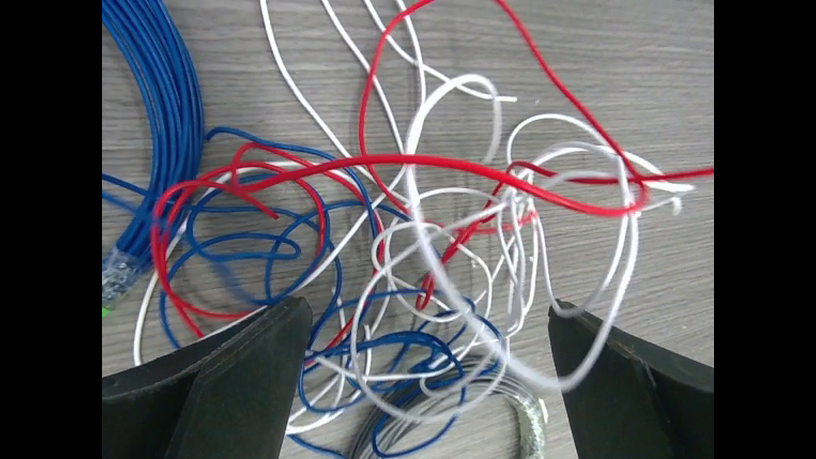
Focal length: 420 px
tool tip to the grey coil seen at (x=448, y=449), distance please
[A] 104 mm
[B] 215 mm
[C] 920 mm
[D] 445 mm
[A] 104 mm
